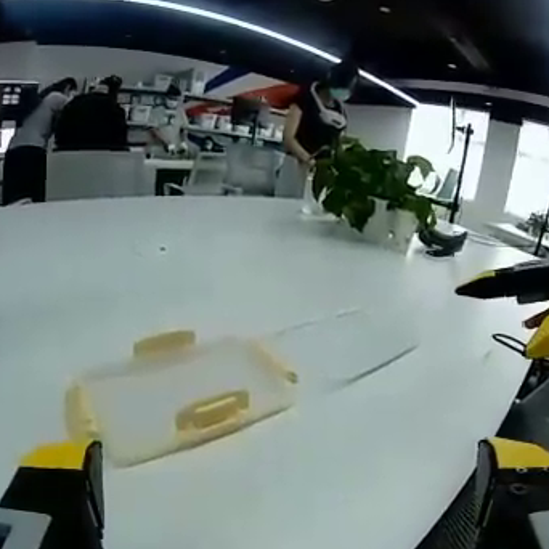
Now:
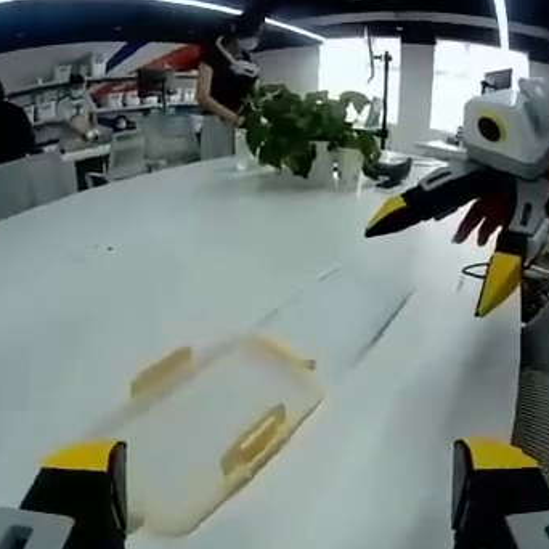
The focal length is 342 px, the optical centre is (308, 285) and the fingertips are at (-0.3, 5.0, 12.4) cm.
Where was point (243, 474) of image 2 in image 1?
[195, 437]
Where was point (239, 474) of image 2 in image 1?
[192, 436]
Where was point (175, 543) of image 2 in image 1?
[115, 468]
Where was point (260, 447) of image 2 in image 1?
[217, 419]
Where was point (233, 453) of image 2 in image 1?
[188, 413]
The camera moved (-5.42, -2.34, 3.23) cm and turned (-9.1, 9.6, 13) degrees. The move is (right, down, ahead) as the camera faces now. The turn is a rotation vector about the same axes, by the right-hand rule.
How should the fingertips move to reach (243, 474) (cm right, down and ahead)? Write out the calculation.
In image 1: (195, 437)
Lens distortion: large, but it has little effect on this depth
With the camera's turn undone = (195, 437) rotated by (9.1, -9.6, -13) degrees = (169, 411)
Disparity in x = 169 - 243 = -74 px
Pixels from centre = 169 - 308 = -139 px
Depth = (focal length * move right - pixels from centre * move ahead) / disparity = (342 * (-5.42) - (-139) * 3.23) / (-74) = (-1853.64 - (-448.97)) / (-74) = -1404.67 / (-74) = 19.0 cm
Right of the camera: about -4.1 cm
Down from the camera: about 12.0 cm
From the fingertips = (right, down, depth) - fingertips = (-4.1, 12.0, 19.0) - (-0.3, 5.0, 12.4) = (-3.8, 7.0, 6.6) cm
Would closing now pinch that exact spot? no
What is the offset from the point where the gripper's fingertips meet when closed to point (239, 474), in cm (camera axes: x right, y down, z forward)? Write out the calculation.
In image 1: (192, 436)
Lens distortion: large, but it has little effect on this depth
With the camera's turn undone = (192, 436) rotated by (9.1, -9.6, -13) degrees = (166, 411)
Disparity in x = 166 - 239 = -73 px
Pixels from centre = 166 - 308 = -142 px
Depth = (focal length * move right - pixels from centre * move ahead) / disparity = (342 * (-5.42) - (-142) * 3.23) / (-73) = (-1853.64 - (-458.66)) / (-73) = -1394.98 / (-73) = 19.1 cm
Right of the camera: about -4.3 cm
Down from the camera: about 12.1 cm
From the fingertips = (right, down, depth) - fingertips = (-4.3, 12.1, 19.1) - (-0.3, 5.0, 12.4) = (-4.0, 7.1, 6.7) cm
Would closing now pinch that exact spot? no
